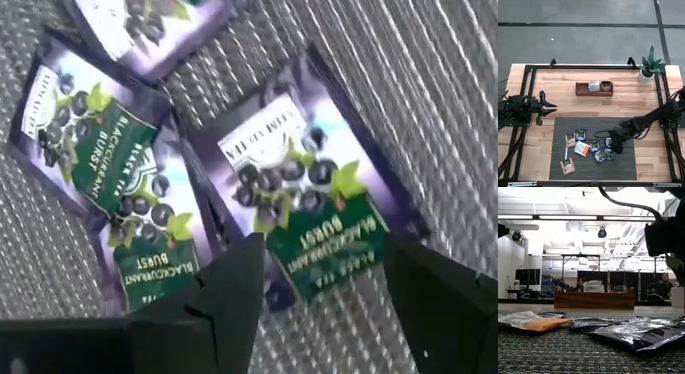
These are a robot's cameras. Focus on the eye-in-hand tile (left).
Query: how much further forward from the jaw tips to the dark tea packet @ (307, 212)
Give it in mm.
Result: 21 millimeters or so.
